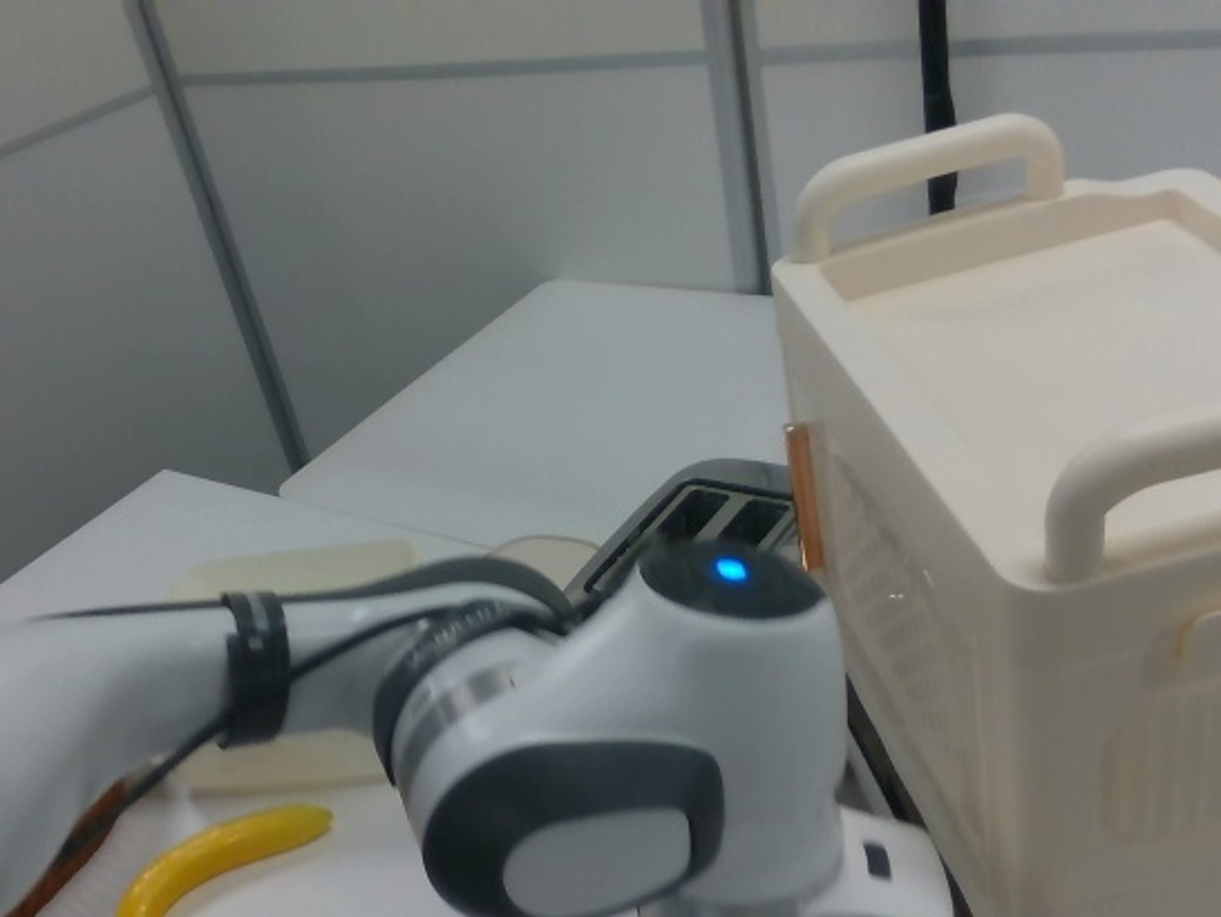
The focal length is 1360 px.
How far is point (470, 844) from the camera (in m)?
0.481
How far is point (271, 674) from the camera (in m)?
0.558
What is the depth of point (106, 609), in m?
0.544
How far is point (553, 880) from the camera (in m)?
0.485
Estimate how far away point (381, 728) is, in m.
0.560
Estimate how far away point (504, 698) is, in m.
0.501
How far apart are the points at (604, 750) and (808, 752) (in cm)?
8.1
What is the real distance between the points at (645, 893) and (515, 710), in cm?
8.3
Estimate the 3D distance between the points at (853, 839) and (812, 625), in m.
0.135
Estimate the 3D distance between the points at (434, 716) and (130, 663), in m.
0.118
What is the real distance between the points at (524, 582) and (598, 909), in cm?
15.1
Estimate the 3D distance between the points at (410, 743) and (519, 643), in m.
0.058
